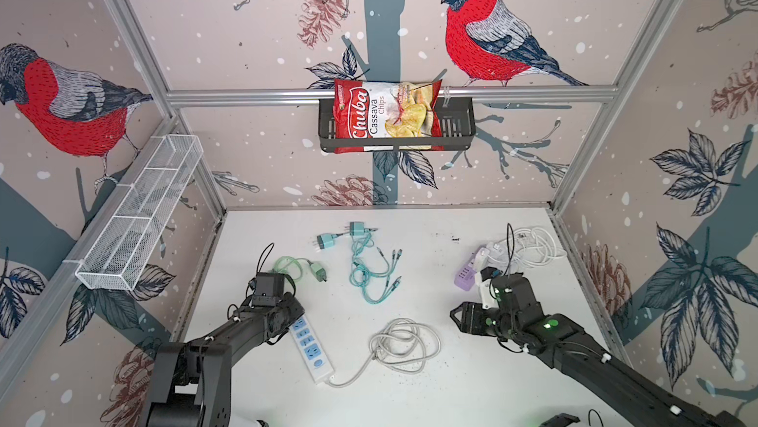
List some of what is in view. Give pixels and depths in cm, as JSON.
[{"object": "teal charger adapter", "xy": [324, 242], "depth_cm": 111.7}]
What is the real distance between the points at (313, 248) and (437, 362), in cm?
51.0
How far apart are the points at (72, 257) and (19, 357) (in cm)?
18.8
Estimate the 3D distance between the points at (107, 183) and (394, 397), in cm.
80.7
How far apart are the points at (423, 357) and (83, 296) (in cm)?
75.1
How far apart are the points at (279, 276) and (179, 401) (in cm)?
35.0
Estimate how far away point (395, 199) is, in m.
1.276
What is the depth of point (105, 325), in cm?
75.9
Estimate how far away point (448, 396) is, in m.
0.838
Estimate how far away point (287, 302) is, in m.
0.866
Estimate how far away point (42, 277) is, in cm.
61.7
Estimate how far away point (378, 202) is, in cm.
128.9
